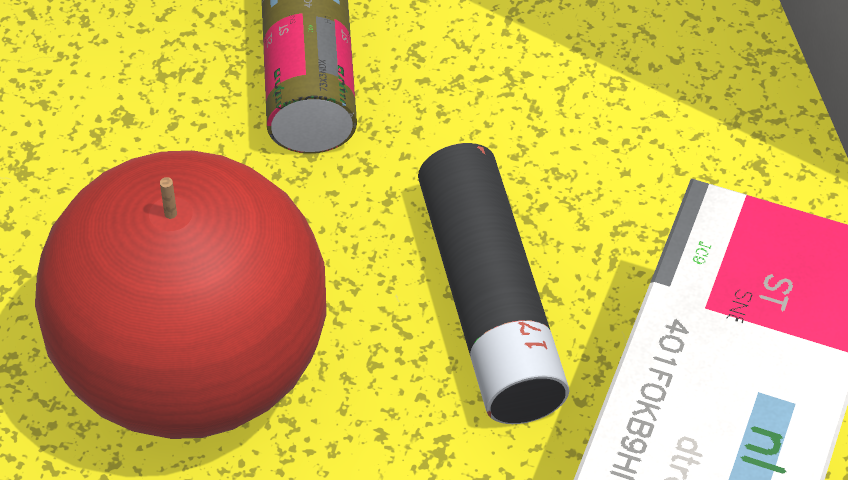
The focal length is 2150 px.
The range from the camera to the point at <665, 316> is 43.5 cm.
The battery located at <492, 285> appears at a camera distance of 46.4 cm.
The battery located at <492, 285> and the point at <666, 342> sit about 4.8 cm from each other.
